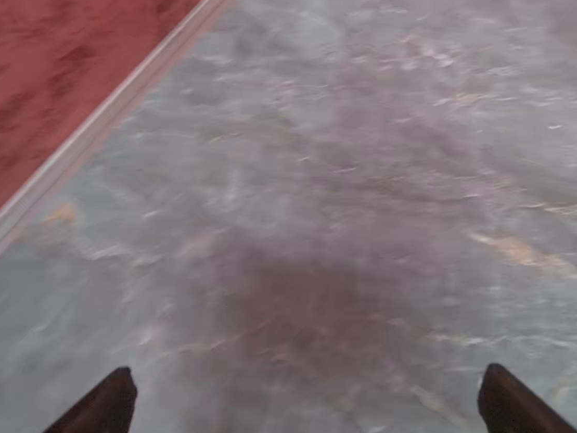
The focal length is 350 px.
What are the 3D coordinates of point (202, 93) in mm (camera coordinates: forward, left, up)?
(224, 55, 74)

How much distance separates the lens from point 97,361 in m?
0.172

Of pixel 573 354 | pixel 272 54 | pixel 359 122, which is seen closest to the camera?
pixel 573 354

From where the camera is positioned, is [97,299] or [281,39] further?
[281,39]

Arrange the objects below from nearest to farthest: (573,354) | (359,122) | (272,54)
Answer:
(573,354) → (359,122) → (272,54)

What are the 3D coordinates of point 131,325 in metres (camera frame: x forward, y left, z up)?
(0.177, 0.074, -0.048)

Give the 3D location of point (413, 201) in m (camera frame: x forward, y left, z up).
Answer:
(0.193, -0.070, 0.009)

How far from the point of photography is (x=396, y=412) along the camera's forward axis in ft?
0.521

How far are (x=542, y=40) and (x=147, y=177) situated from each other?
27.8 cm

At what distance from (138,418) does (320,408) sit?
0.259 ft

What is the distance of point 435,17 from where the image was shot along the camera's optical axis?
241mm

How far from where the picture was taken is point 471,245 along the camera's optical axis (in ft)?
0.599

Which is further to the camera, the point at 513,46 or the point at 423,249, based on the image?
the point at 513,46

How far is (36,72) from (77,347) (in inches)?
6.44

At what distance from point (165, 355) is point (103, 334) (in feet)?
0.103

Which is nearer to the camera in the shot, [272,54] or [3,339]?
[3,339]

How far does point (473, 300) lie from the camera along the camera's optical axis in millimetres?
173

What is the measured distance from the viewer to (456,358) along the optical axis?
16.5cm

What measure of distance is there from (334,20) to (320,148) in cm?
10.3

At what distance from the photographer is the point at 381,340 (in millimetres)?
169

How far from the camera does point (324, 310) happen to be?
17.5 cm

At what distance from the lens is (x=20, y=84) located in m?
0.221

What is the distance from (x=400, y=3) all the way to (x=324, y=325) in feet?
0.727
